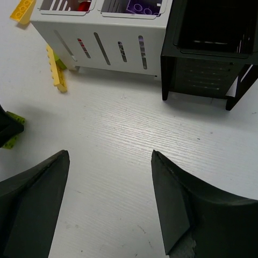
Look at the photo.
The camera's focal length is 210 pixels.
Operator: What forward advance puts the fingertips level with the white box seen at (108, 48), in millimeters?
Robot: 207 mm
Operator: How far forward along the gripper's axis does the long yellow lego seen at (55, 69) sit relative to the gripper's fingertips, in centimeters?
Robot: 24.5 cm
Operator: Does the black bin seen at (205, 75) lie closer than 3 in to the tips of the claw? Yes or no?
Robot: No
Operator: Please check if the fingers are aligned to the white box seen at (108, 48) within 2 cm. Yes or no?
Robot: No
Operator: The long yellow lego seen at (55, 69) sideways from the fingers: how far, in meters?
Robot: 0.110 m left
